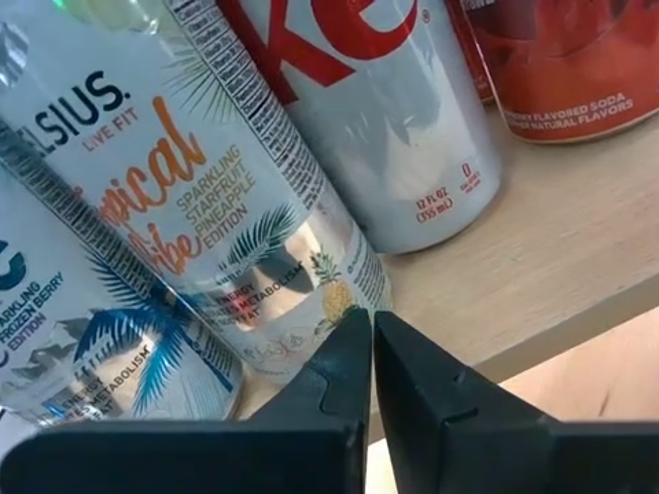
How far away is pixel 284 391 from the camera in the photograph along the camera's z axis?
0.213ft

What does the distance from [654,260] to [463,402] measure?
0.08 metres

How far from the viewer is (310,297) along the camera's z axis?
123mm

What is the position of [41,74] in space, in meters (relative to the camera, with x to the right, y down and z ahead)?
(-0.055, -0.033, 0.085)

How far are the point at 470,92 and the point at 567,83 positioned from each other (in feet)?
0.11

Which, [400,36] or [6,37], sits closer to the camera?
[6,37]

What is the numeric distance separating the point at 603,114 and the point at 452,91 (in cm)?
5.4

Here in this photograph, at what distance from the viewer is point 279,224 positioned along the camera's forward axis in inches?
4.42

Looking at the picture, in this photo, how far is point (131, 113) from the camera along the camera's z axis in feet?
0.30

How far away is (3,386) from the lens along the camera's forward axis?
4.29 inches

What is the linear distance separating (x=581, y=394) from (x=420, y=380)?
0.21 metres

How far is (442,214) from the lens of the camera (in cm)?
14.5

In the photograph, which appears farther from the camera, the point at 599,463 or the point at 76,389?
the point at 76,389

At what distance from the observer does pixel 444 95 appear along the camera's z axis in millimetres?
130

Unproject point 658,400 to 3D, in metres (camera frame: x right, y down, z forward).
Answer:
(0.162, 0.075, 0.216)

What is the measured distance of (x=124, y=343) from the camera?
0.12 metres

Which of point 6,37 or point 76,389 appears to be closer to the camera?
point 6,37

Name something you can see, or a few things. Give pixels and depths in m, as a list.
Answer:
- silver Diet Coke can [367, 124]: 0.127 m
